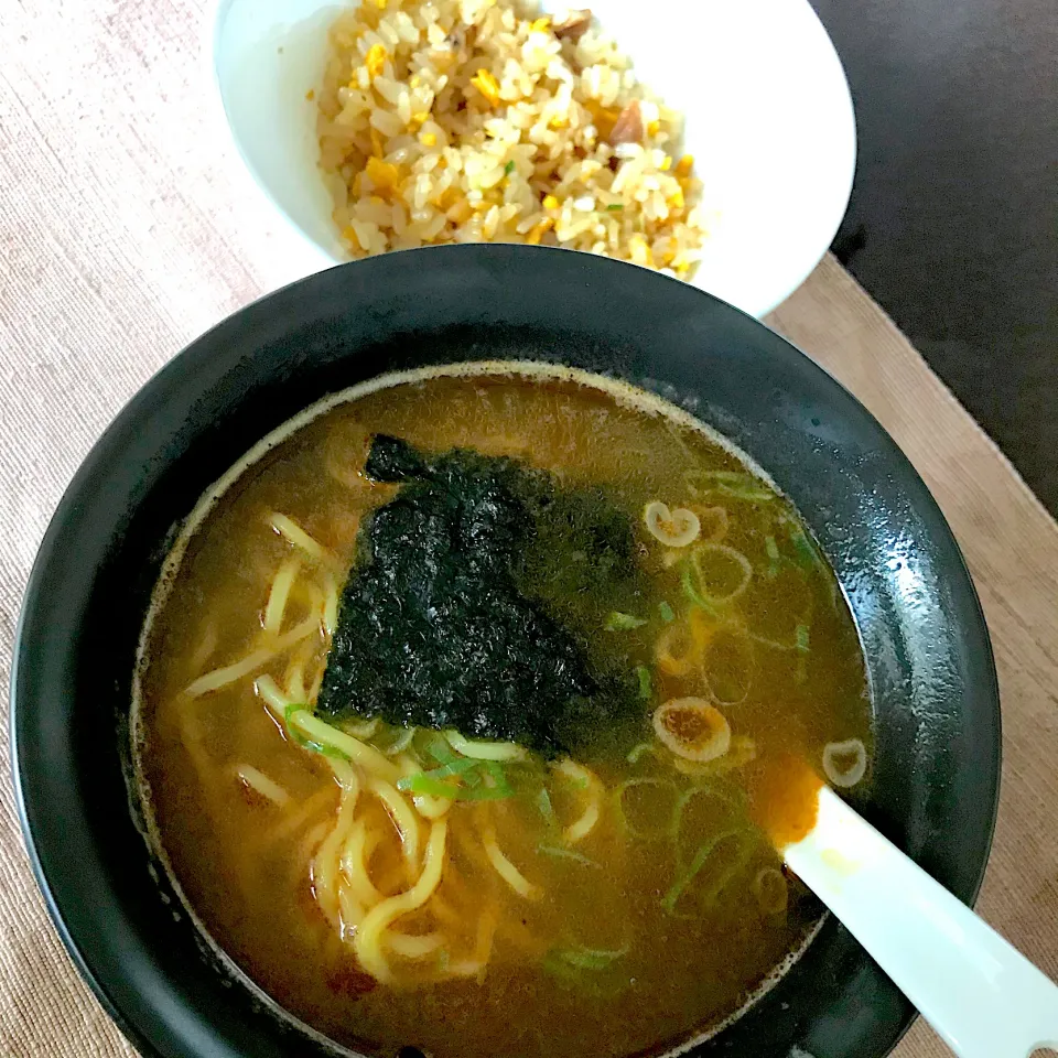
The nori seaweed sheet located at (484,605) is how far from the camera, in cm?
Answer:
The nori seaweed sheet located at (484,605) is at a depth of 31.7 cm.
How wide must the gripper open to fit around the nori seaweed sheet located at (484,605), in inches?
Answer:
A grasp on the nori seaweed sheet located at (484,605) requires a jaw opening of about 2.7 in.
